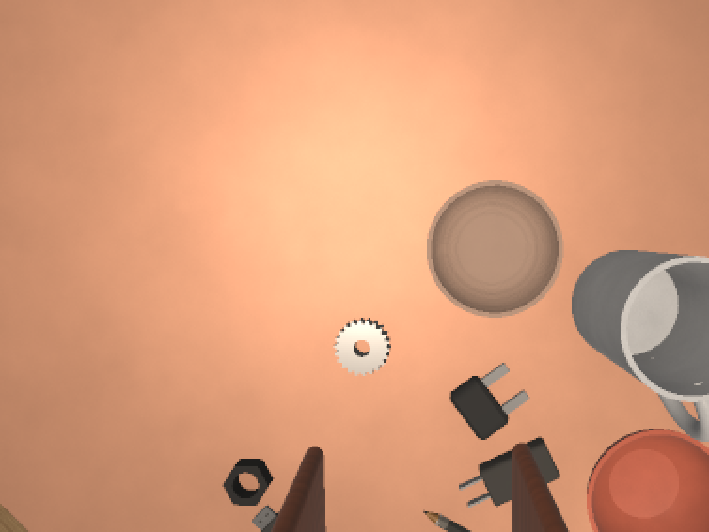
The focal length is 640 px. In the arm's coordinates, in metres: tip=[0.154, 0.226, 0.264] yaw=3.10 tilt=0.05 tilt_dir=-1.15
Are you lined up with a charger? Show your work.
Charger: pixel (501, 474)
Going straight down, the gripper lands at: (425, 310)
Offset right in the picture ≈ 0.047 m
Offset up in the picture ≈ -0.104 m
Picture right, in the arm's axes = (cos(yaw), sin(yaw)) = (cos(3.10), sin(3.10)) = (-0.999, 0.042)
Picture up, in the arm's axes = (-sin(yaw), cos(yaw)) = (-0.042, -0.999)
Move = offset right · picture right + offset up · picture up = 0.047 · (-0.999, 0.042) + (-0.104) · (-0.042, -0.999) = (-0.043, 0.106) m
Goal = tip + move = (0.154, 0.226) + (-0.043, 0.106) = (0.111, 0.332) m
Distance to move = √((-0.043)² + 0.106²) = 0.114 m
Lined up (within 0.02 m)? 0.114 ≥ 0.02, so no
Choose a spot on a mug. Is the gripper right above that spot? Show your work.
Mug: pixel (674, 328)
Going straight down, the gripper lands at: (425, 310)
Offset right in the picture ≈ 0.161 m
Offset up in the picture ≈ -0.013 m
Picture right, in the arm's axes = (cos(yaw), sin(yaw)) = (cos(3.10), sin(3.10)) = (-0.999, 0.042)
Picture up, in the arm's axes = (-sin(yaw), cos(yaw)) = (-0.042, -0.999)
Move = offset right · picture right + offset up · picture up = 0.161 · (-0.999, 0.042) + (-0.013) · (-0.042, -0.999) = (-0.160, 0.020) m
Goal = tip + move = (0.154, 0.226) + (-0.160, 0.020) = (-0.006, 0.246) m
Distance to move = √((-0.160)² + 0.020²) = 0.161 m
Lined up (within 0.02 m)? 0.161 ≥ 0.02, so no
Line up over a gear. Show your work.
Gear: pixel (354, 354)
Going straight down, the gripper lands at: (425, 310)
Offset right in the picture ≈ -0.045 m
Offset up in the picture ≈ -0.025 m
Picture right, in the arm's axes = (cos(yaw), sin(yaw)) = (cos(3.10), sin(3.10)) = (-0.999, 0.042)
Picture up, in the arm's axes = (-sin(yaw), cos(yaw)) = (-0.042, -0.999)
Move = offset right · picture right + offset up · picture up = -0.045 · (-0.999, 0.042) + (-0.025) · (-0.042, -0.999) = (0.046, 0.023) m
Goal = tip + move = (0.154, 0.226) + (0.046, 0.023) = (0.200, 0.249) m
Distance to move = √(0.046² + 0.023²) = 0.051 m
Lined up before the move (within 0.02 m)? 0.051 ≥ 0.02, so no
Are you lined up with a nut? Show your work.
Nut: pixel (243, 493)
Going straight down, the gripper lands at: (425, 310)
Offset right in the picture ≈ -0.120 m
Offset up in the picture ≈ -0.117 m
Picture right, in the arm's axes = (cos(yaw), sin(yaw)) = (cos(3.10), sin(3.10)) = (-0.999, 0.042)
Picture up, in the arm's axes = (-sin(yaw), cos(yaw)) = (-0.042, -0.999)
Move = offset right · picture right + offset up · picture up = -0.120 · (-0.999, 0.042) + (-0.117) · (-0.042, -0.999) = (0.125, 0.112) m
Goal = tip + move = (0.154, 0.226) + (0.125, 0.112) = (0.279, 0.338) m
Distance to move = √(0.125² + 0.112²) = 0.168 m
Lined up (within 0.02 m)? 0.168 ≥ 0.02, so no
